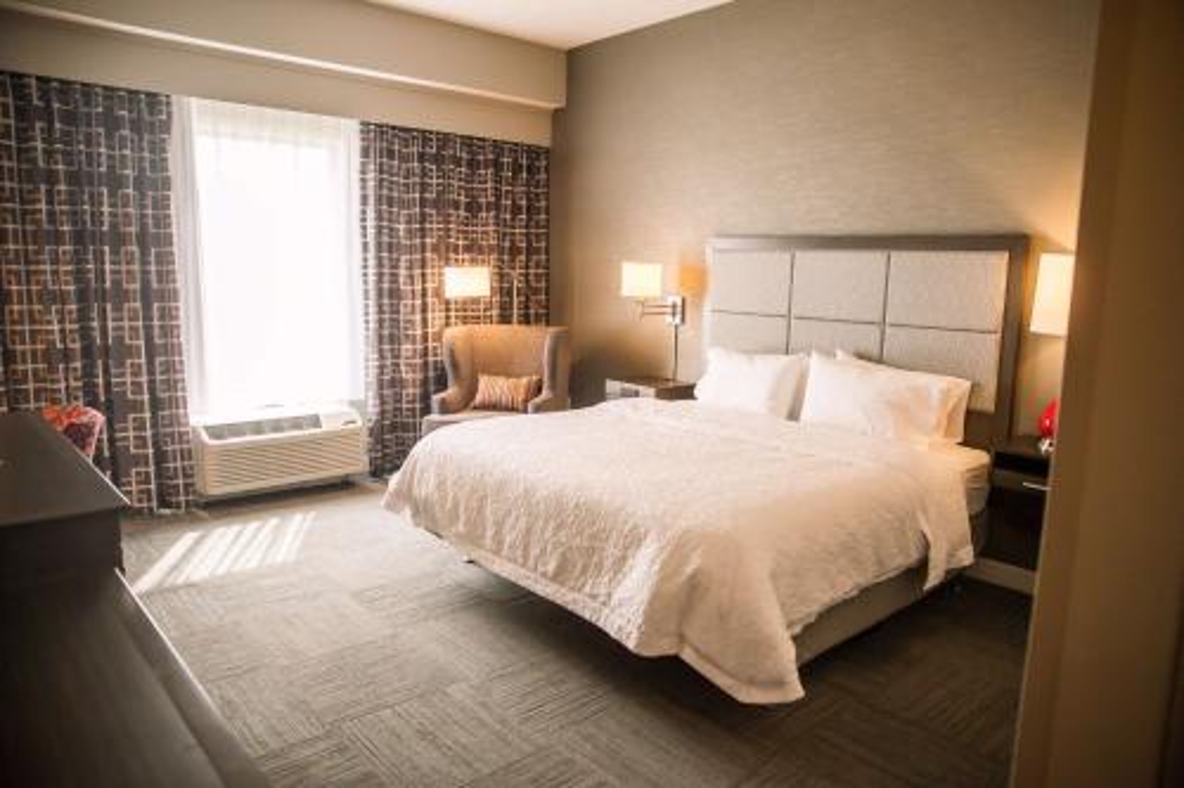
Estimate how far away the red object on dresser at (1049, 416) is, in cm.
347.2
